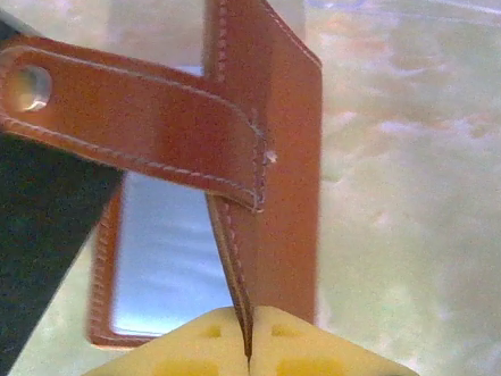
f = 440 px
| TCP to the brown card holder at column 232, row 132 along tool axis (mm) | 13 |
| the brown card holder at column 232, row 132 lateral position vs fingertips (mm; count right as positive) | -3 |
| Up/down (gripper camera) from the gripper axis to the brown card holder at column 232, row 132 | up |
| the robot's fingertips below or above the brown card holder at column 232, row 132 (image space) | below |
